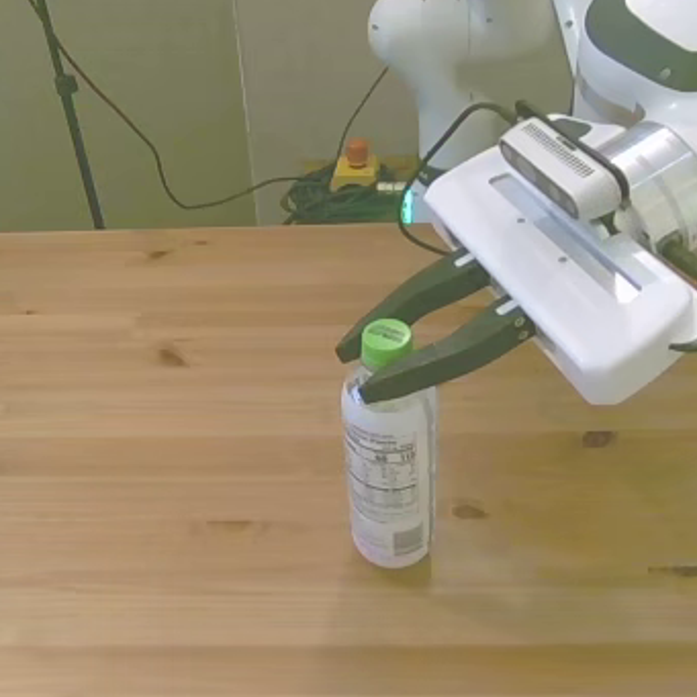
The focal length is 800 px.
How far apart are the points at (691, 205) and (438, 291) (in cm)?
14.8
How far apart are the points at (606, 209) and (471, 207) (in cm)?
8.8
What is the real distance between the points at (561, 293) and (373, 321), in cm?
11.2
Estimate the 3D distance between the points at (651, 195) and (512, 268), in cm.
8.5
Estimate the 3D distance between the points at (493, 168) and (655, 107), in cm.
10.4
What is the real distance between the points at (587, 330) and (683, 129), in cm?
13.6
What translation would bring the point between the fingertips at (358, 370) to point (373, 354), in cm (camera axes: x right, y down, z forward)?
0.9, -0.8, 1.7
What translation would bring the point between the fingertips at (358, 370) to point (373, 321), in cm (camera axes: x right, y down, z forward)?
0.9, -2.9, 0.8
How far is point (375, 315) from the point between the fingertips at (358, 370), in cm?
3.6
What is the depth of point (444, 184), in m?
0.53
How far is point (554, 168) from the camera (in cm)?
49.0
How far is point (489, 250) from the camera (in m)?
0.47
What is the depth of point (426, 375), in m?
0.46
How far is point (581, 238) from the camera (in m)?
0.46
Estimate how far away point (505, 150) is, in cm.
52.2
